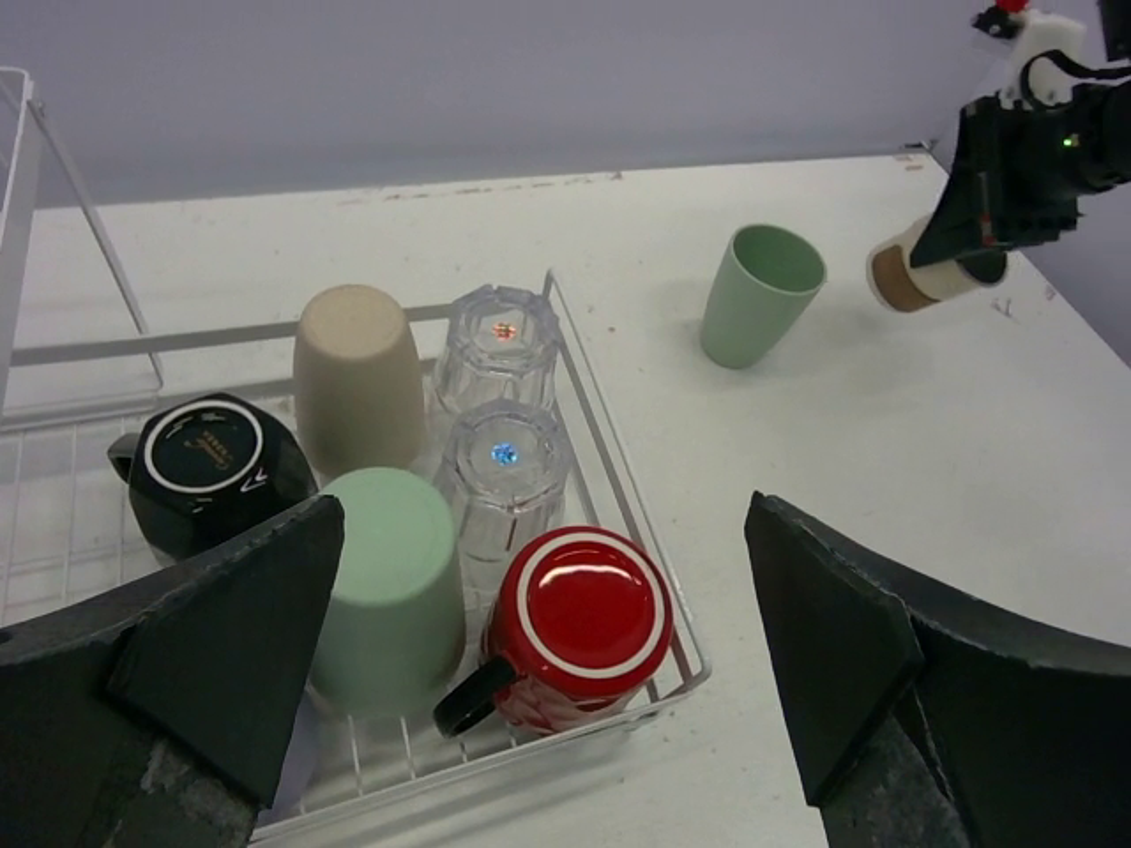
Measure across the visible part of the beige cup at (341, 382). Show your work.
True size ~ 6.6 cm
Opposite edges: (294, 387), (421, 375)
Size in the image = sqrt((421 - 294)**2 + (387 - 375)**2) = 128 px
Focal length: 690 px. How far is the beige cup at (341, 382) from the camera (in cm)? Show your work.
Depth = focal length * true size / size in the image = 690 * 6.6 / 128 = 35.6 cm
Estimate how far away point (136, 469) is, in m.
0.28
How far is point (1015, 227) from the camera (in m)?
0.45
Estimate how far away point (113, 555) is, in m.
0.41
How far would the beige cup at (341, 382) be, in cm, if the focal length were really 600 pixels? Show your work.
Depth = focal length * true size / size in the image = 600 * 6.6 / 128 = 30.9 cm
